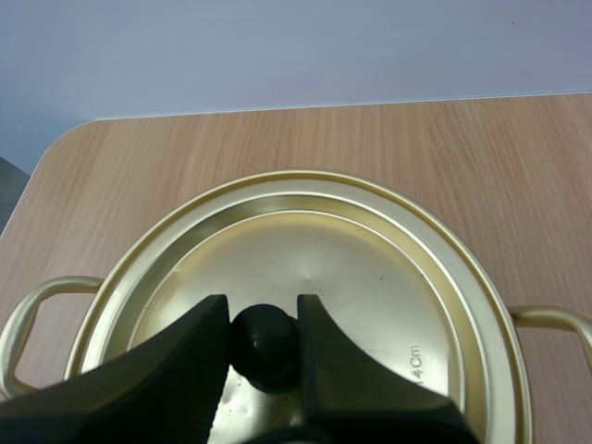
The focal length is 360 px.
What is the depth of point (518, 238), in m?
0.20
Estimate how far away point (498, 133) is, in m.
0.23
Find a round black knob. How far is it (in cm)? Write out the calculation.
Location: (265, 347)
Endpoints: (264, 304), (264, 392)
Span in the image = 392 - 304 = 88 px
Real span: about 2.8 cm
Distance from the camera = focal length * real span / span in the image = 360 * 2.8 / 88 = 11.5 cm
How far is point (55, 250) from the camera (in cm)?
24.1
